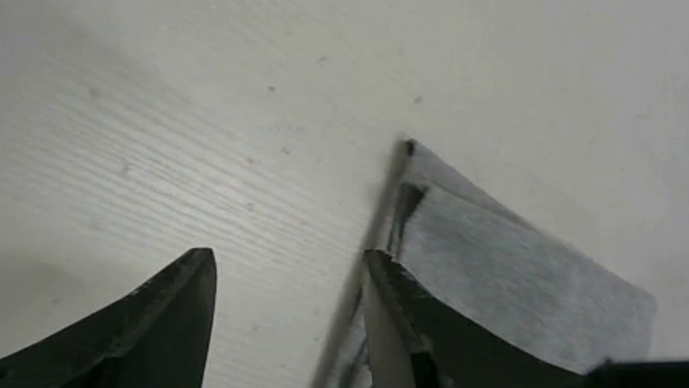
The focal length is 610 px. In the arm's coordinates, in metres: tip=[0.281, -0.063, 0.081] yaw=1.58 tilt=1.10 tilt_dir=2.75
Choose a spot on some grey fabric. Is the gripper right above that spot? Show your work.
Grey fabric: pixel (496, 269)
Going straight down, the gripper lands at: (164, 259)
Error right in the image ≈ 0.152 m
Error up in the image ≈ -0.006 m
Image right, in the arm's axes = (cos(yaw), sin(yaw)) = (cos(1.58), sin(1.58)) = (-0.009, 1.000)
Image up, in the arm's axes = (-sin(yaw), cos(yaw)) = (-1.000, -0.009)
Move = error right · image right + error up · image up = 0.152 · (-0.009, 1.000) + (-0.006) · (-1.000, -0.009) = (0.005, 0.152) m
Target = tip + move = (0.281, -0.063) + (0.005, 0.152) = (0.286, 0.089) m
Length of the move = √(0.005² + 0.152²) = 0.152 m
Lined up (within 0.02 m)? 0.152 ≥ 0.02, so no
